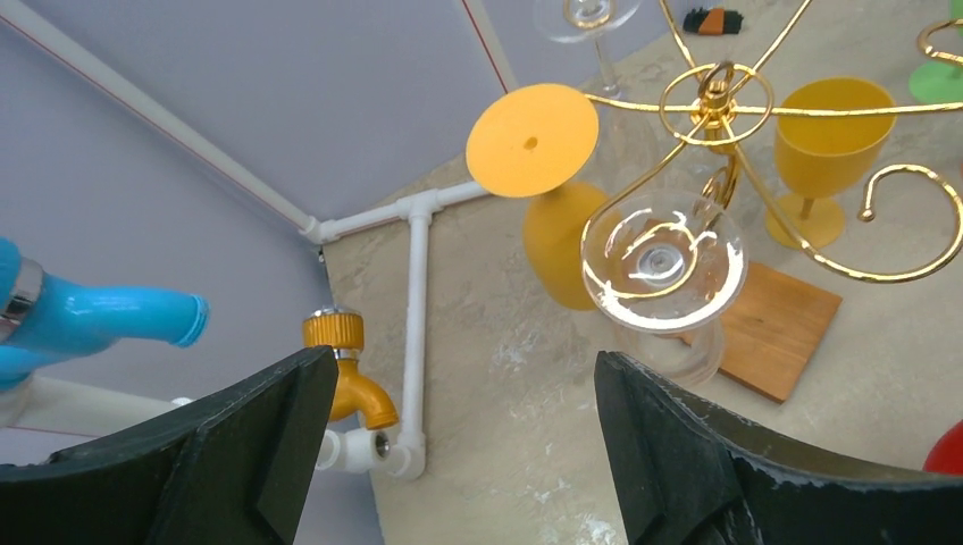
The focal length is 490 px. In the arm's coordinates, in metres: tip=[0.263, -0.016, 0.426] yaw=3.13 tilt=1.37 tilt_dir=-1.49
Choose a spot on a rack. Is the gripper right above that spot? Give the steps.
Rack: pixel (718, 97)
Spot straight below the gripper: (632, 489)
Offset right in the image ≈ 0.106 m
Offset up in the image ≈ 0.156 m
Image right, in the arm's axes = (cos(yaw), sin(yaw)) = (cos(3.13), sin(3.13)) = (-1.000, 0.012)
Image up, in the arm's axes = (-sin(yaw), cos(yaw)) = (-0.012, -1.000)
Move = offset right * image right + offset up * image up = 0.106 * (-1.000, 0.012) + 0.156 * (-0.012, -1.000) = (-0.108, -0.155) m
Target = tip + move = (0.263, -0.016) + (-0.108, -0.155) = (0.155, -0.171) m
Length of the move = sqrt((-0.108)^2 + (-0.155)^2) = 0.189 m
Lined up (within 0.02 m)? 0.189 >= 0.02, so no
